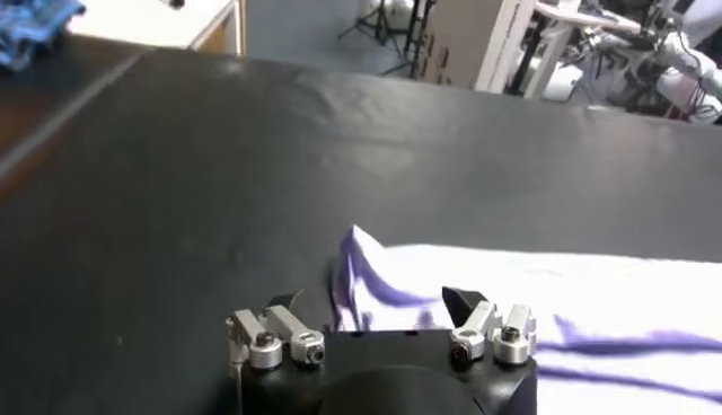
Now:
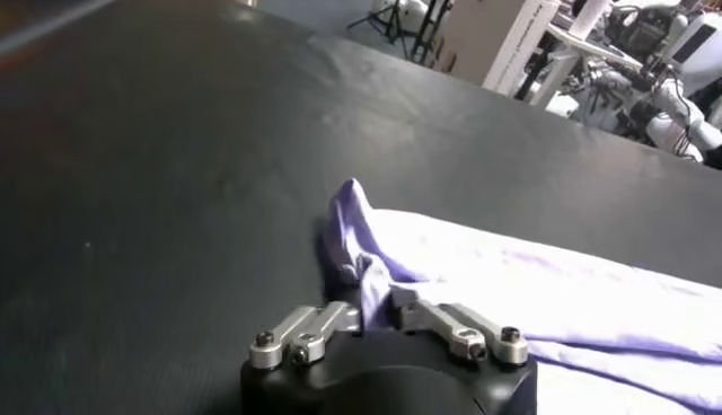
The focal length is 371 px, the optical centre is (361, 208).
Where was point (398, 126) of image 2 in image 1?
[395, 152]
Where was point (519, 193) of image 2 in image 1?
[525, 199]
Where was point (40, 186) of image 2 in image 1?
[70, 287]
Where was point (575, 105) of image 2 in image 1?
[579, 73]
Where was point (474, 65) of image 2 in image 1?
[467, 57]
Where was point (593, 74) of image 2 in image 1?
[592, 41]
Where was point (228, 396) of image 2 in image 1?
out of view
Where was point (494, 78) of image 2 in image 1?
[488, 70]
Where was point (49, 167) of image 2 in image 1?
[75, 266]
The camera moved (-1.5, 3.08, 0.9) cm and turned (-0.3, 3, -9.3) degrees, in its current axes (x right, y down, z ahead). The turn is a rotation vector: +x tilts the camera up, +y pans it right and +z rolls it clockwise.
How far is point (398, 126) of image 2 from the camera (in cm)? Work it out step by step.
Same point in image 1: (395, 152)
Lens distortion: small
Without the rotation = (395, 152) rotated by (0.3, -3, 9.3) degrees = (384, 155)
Parallax in y = 155 - 126 = 29 px
Pixels from centre = 155 - 208 = -53 px
Depth = (focal length * move down - pixels from centre * move ahead) / parallax = (371 * 3.08 - (-53) * 0.9) / 29 = (1142.68 - (-47.7)) / 29 = 1190.38 / 29 = 41.0 cm
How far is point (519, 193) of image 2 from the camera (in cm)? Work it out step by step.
Same point in image 1: (525, 199)
Lens distortion: small
Without the rotation = (525, 199) rotated by (0.3, -3, 9.3) degrees = (502, 222)
Parallax in y = 222 - 193 = 29 px
Pixels from centre = 222 - 208 = 14 px
Depth = (focal length * move down - pixels from centre * move ahead) / parallax = (371 * 3.08 - 14 * 0.9) / 29 = (1142.68 - 12.6) / 29 = 1130.08 / 29 = 39.0 cm
